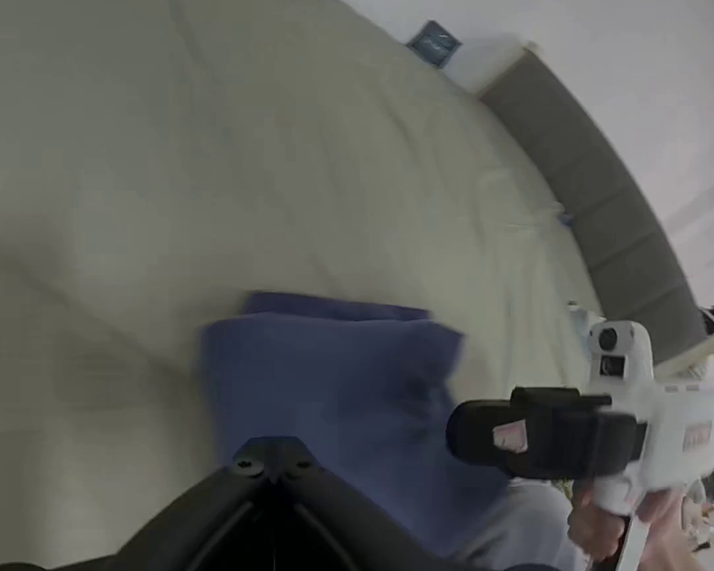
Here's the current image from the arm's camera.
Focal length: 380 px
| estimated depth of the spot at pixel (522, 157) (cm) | 109 |
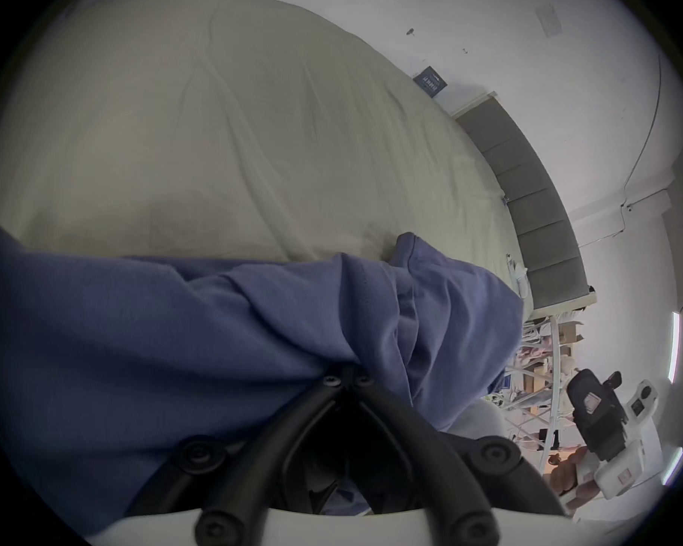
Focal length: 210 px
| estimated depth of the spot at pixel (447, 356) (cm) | 14 |
